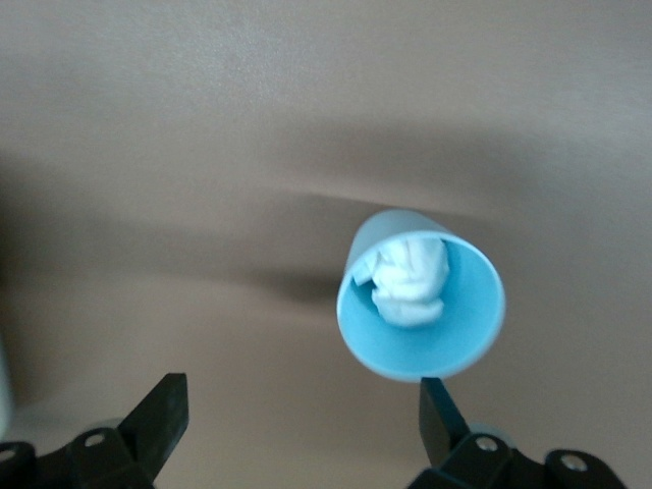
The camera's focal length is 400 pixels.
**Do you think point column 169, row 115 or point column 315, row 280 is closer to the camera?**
point column 169, row 115

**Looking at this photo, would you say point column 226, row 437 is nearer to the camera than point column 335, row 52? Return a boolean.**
false

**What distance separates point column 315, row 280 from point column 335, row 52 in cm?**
14.3 centimeters

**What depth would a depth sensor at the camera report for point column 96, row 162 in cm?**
24.6 centimeters

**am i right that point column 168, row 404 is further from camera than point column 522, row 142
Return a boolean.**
false

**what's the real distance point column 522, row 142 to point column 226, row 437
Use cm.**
30.9 centimeters

